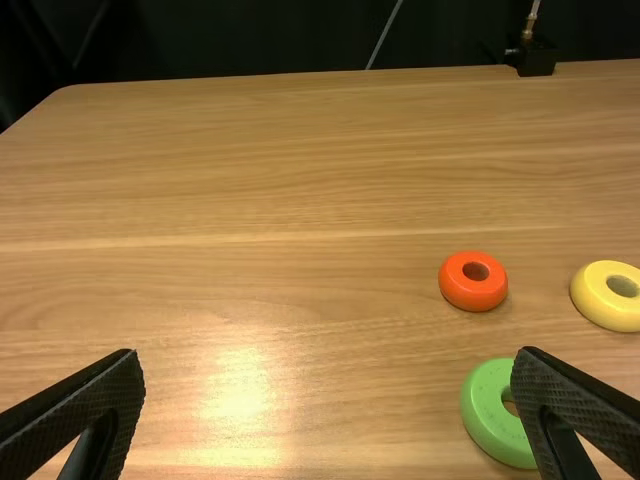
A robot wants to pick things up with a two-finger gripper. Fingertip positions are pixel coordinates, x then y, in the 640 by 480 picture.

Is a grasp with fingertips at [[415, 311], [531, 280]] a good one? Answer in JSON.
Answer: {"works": true}

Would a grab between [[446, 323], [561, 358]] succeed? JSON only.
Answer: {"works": false, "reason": "misses"}

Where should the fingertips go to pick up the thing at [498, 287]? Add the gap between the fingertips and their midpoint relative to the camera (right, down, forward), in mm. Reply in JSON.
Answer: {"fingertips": [[422, 272], [521, 305]], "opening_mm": 65, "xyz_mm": [98, 34, 260]}

